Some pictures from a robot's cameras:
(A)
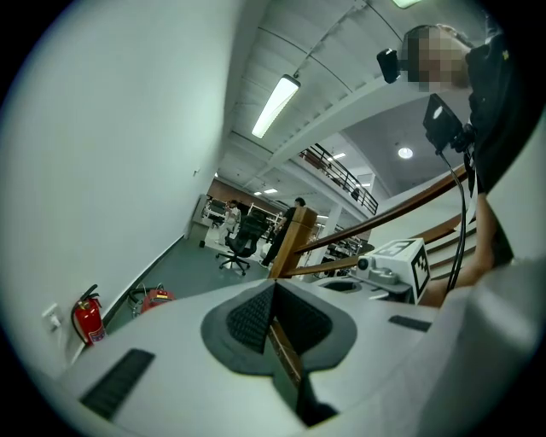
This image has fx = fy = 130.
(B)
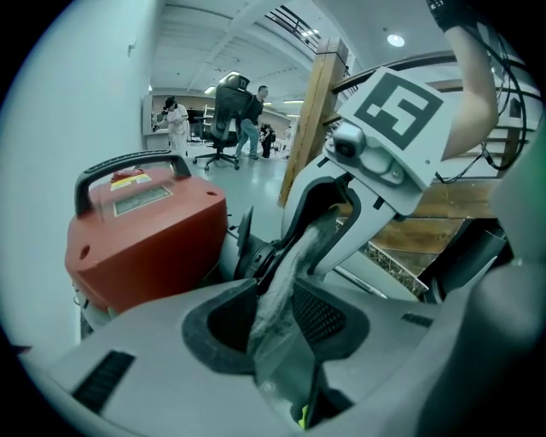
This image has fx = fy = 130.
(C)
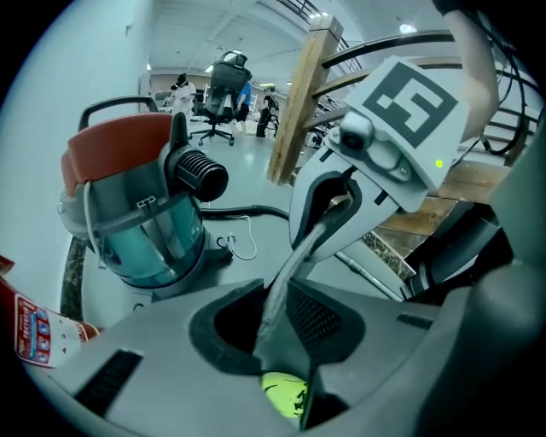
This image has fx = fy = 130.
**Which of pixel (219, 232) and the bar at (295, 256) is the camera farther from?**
Pixel (219, 232)

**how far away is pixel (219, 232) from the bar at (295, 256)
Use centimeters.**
48.7 cm

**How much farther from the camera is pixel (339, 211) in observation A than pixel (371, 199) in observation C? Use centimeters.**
377.3 cm

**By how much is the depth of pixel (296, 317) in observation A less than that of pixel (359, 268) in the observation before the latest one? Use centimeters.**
57.0 cm

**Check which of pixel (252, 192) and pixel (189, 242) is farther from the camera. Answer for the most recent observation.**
Pixel (252, 192)

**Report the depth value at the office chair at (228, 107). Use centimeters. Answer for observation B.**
116.9 cm

